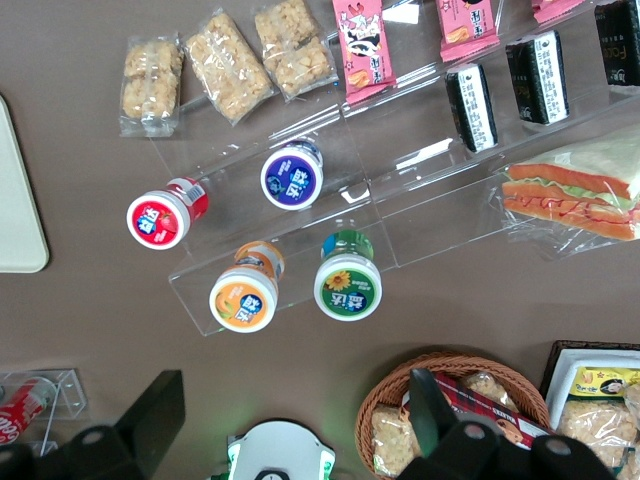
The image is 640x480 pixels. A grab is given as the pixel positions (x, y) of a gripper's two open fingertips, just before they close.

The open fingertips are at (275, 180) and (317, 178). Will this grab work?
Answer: No

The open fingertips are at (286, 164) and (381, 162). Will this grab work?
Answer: No

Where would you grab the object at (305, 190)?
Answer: [[250, 180], [342, 178]]

